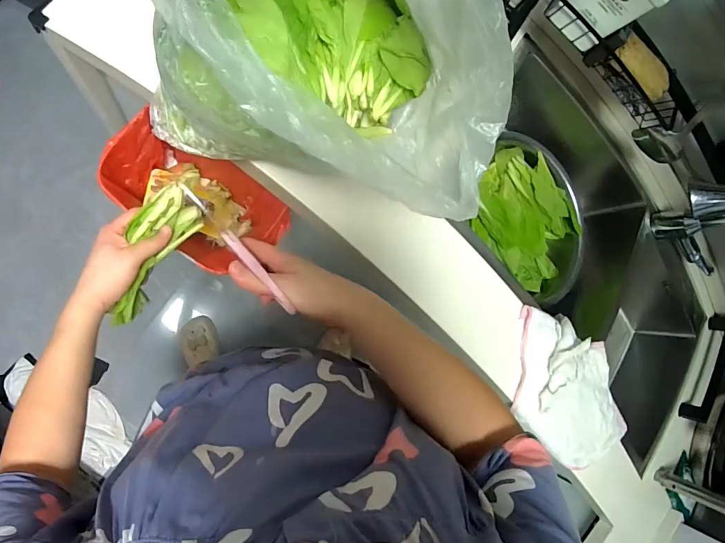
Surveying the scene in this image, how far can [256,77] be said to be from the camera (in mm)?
243

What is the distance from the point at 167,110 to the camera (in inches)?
16.02

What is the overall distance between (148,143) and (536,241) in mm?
713

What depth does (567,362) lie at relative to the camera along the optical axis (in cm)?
57.3

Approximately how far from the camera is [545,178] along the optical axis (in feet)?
2.65

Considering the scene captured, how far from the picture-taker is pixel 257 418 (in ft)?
1.11

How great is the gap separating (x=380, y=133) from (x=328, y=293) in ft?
0.60

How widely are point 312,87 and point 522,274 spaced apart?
1.880 feet

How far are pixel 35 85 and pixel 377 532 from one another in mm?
1426

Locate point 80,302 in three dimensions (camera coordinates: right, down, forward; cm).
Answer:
(-27.6, 2.7, 35.7)

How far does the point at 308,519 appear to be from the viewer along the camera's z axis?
22.5 cm

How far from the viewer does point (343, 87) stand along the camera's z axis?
1.402 feet

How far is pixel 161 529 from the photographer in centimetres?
19.8

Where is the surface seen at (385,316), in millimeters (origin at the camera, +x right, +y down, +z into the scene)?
(22, 42, 406)

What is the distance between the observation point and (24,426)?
0.28 metres

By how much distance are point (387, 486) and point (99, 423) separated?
4.020 feet

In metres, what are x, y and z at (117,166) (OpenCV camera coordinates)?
(-0.350, -0.166, 0.546)

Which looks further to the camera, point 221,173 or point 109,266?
point 221,173

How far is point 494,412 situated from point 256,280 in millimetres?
255
